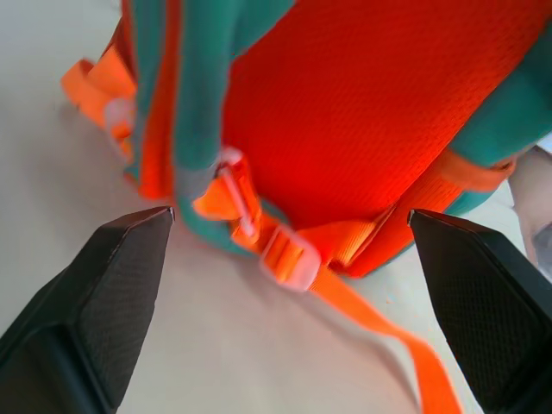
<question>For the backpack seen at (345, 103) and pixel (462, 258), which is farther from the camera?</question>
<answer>The backpack seen at (345, 103).</answer>
